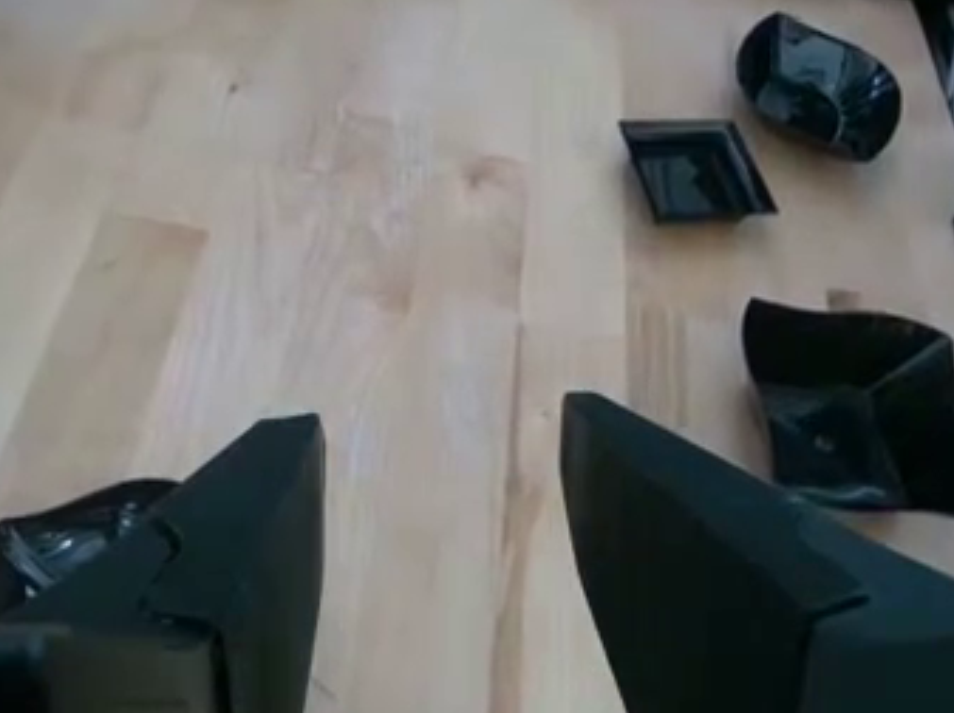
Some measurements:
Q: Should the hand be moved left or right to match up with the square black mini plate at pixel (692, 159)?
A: Right.
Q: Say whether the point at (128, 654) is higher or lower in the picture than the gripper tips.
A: Lower.
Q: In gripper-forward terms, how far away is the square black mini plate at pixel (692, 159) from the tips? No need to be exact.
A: 13 inches.
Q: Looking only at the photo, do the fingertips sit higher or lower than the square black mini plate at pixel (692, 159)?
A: Lower.
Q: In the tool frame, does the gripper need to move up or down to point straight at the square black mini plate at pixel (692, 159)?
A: Down.
